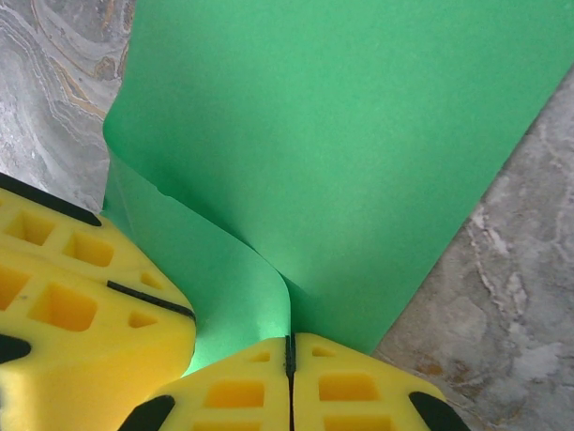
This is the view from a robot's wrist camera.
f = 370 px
Query: Depth of the surface at (237,326) from the viewer?
Result: 0.097 meters.
Query: Camera distance of the surface at (355,346)?
Result: 0.086 meters.
Query: Is distance camera to the surface at (408,7) smaller than 0.14 meters?
Result: Yep.
Query: Which one is deeper in the image, the surface at (122,97) or the surface at (416,314)?
Result: The surface at (122,97).
Query: The surface at (491,67) closer than the surface at (295,245)?
Result: Yep.
